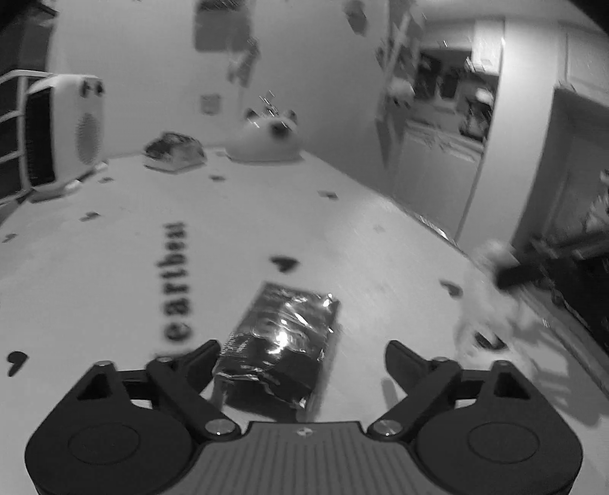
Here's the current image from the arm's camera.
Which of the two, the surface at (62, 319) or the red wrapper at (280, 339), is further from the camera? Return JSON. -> {"answer": "surface at (62, 319)"}
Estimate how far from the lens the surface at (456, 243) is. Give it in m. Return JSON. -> {"answer_m": 1.904}
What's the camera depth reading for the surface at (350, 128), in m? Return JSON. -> {"answer_m": 0.802}
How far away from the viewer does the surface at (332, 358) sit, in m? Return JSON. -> {"answer_m": 0.178}
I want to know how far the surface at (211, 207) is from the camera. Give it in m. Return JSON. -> {"answer_m": 0.356}
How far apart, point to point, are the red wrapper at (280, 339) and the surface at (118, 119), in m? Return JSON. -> {"answer_m": 0.761}
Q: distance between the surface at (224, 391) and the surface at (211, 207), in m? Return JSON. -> {"answer_m": 0.275}
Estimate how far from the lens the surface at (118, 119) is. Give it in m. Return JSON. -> {"answer_m": 0.537}
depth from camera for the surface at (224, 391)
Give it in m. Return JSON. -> {"answer_m": 0.146}
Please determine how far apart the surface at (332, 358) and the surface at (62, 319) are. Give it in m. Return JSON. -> {"answer_m": 0.208}
